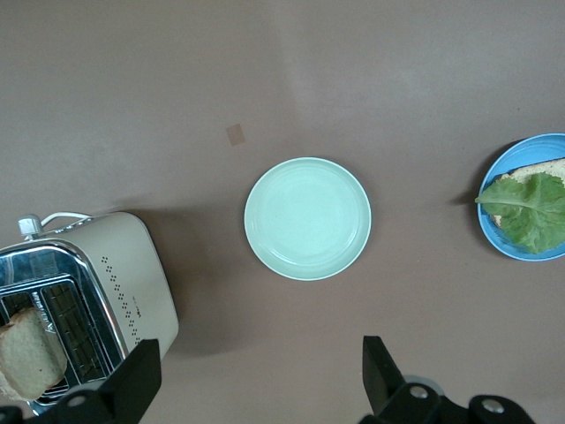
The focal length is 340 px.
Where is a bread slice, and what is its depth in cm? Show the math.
Pixel: (27, 358)
Endpoints: (33, 307), (33, 400)
Size in pixels = 400 - 307 = 93 px
Physical size ≈ 10.8 cm
Depth = focal length · physical size / size in pixels = 340 · 10.8 / 93 = 39.5 cm
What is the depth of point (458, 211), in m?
0.548
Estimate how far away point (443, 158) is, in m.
0.531
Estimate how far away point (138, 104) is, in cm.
53.1
